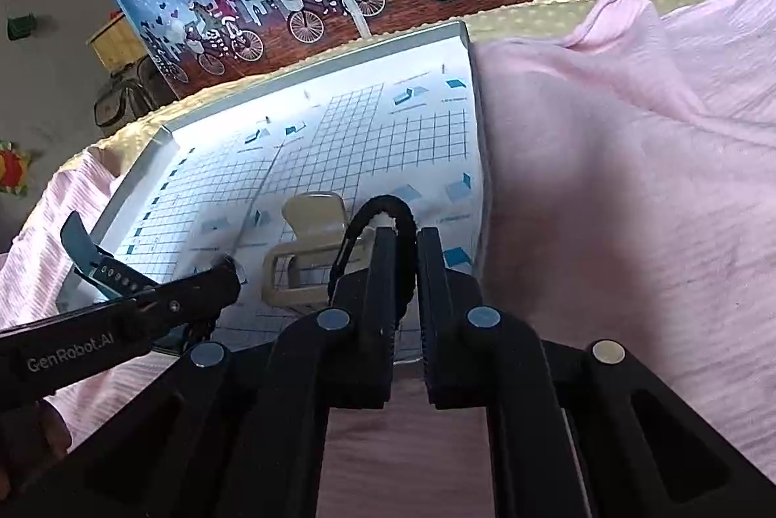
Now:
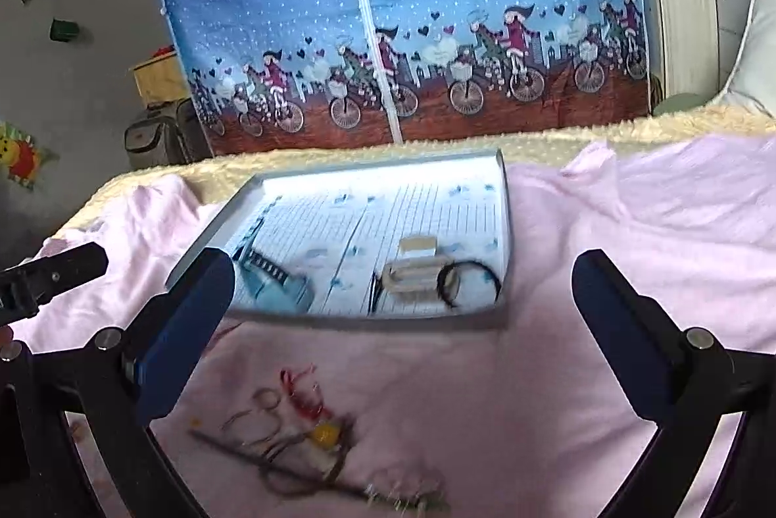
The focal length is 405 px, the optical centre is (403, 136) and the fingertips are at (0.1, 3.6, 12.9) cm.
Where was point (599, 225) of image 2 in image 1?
[656, 133]
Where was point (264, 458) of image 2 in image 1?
out of view
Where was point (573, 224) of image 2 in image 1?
[606, 133]
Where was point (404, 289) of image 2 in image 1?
[291, 299]
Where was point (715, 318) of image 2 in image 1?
out of view
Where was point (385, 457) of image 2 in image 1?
out of view
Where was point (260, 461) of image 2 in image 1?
out of view
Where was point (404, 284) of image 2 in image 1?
[293, 288]
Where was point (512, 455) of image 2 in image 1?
out of view
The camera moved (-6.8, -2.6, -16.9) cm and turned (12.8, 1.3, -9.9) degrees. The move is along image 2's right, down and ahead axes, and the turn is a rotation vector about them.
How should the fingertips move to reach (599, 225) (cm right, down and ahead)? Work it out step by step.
In image 1: (656, 133)
Lens distortion: too large to triangulate
Estimated depth: about 31.2 cm
Right of the camera: about 16.7 cm
Down from the camera: about 7.6 cm
From the fingertips = (right, down, depth) - fingertips = (16.7, 7.6, 31.2) - (0.1, 3.6, 12.9) = (16.6, 4.0, 18.3) cm
Would the fingertips close on that exact spot? no
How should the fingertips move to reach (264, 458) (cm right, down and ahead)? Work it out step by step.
In image 1: out of view, so can't triangulate
Estimated depth: about 19.0 cm
Right of the camera: about -9.1 cm
Down from the camera: about 21.0 cm
From the fingertips = (right, down, depth) - fingertips = (-9.1, 21.0, 19.0) - (0.1, 3.6, 12.9) = (-9.2, 17.4, 6.1) cm
Would the fingertips close on that exact spot? no
